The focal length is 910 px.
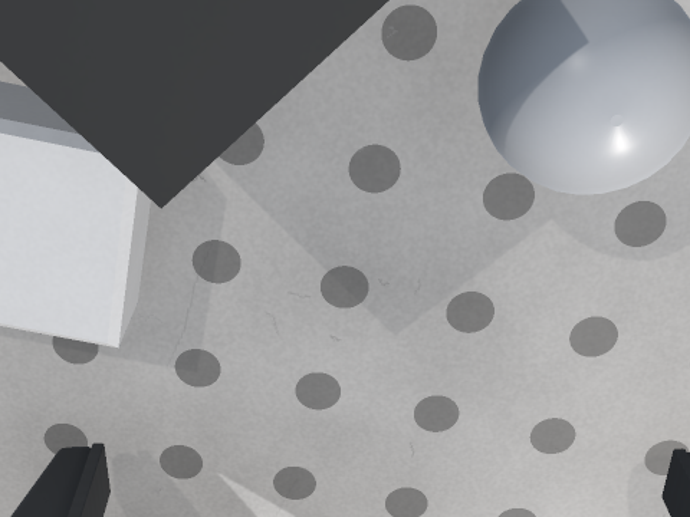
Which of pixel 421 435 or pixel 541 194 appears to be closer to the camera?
pixel 541 194

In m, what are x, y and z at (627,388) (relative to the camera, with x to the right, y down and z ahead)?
(0.046, 0.021, 0.149)

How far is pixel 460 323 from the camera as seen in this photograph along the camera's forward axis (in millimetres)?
144

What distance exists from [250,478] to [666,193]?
0.273 feet

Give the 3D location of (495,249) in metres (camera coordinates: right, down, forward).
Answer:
(0.023, -0.001, 0.138)

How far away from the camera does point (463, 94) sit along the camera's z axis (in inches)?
4.98

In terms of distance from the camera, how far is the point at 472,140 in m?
0.13

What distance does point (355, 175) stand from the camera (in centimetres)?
13.2

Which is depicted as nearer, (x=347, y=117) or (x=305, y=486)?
(x=347, y=117)

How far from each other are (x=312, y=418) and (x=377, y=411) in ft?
0.04

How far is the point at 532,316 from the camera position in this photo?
0.14 meters

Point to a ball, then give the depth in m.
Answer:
[591, 91], 0.100 m

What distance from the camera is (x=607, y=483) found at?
158 millimetres

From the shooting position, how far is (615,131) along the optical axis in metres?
0.10

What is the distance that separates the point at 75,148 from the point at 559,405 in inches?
3.44

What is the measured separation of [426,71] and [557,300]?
0.04 m

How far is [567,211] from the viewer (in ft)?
0.44

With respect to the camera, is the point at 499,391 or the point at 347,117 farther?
the point at 499,391
